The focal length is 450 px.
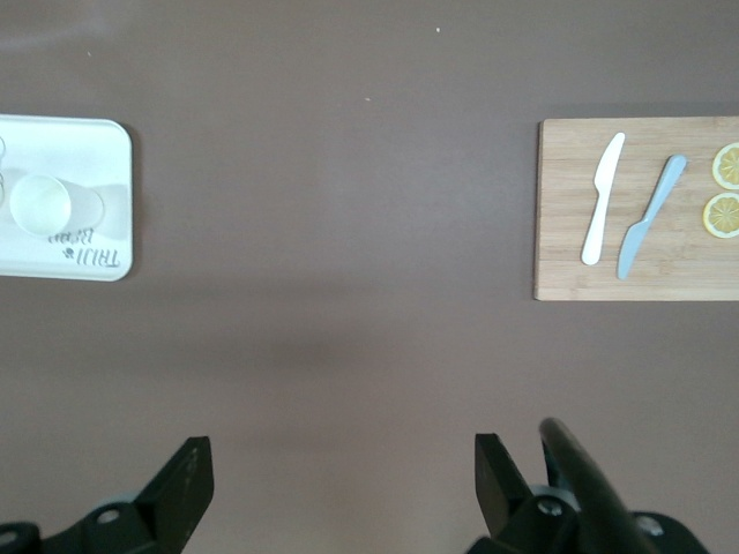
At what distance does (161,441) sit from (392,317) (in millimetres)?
390

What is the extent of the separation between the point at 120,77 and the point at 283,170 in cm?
25.5

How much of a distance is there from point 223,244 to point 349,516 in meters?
0.438

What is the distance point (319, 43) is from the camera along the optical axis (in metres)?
0.588

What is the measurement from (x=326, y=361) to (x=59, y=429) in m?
0.419

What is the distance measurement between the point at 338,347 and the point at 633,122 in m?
0.488

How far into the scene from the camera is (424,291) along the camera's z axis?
24.36 inches

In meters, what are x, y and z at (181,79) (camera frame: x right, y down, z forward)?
(-0.257, -0.270, 0.599)

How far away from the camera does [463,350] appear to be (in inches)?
24.60

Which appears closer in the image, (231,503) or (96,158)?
(96,158)

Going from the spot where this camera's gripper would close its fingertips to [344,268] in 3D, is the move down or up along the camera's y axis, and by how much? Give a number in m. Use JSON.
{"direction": "up", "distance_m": 0.074}

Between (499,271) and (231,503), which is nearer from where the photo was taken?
(499,271)

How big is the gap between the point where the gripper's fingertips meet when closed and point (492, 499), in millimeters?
58

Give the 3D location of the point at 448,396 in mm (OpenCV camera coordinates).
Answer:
(108, 167, 633)

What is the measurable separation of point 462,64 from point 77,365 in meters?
0.690

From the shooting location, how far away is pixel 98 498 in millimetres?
672

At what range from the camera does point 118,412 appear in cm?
65.6

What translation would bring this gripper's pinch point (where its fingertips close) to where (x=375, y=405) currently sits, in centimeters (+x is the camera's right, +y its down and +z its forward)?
(1.6, 12.1, 47.4)

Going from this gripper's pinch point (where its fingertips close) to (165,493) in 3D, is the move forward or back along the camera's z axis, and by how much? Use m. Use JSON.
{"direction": "back", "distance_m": 0.048}

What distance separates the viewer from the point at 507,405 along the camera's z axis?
63.0cm

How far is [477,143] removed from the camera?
595 mm

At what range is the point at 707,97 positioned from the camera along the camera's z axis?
57.5 cm

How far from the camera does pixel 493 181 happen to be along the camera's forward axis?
0.599m

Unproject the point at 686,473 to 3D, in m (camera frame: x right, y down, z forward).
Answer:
(0.448, 0.278, 0.631)
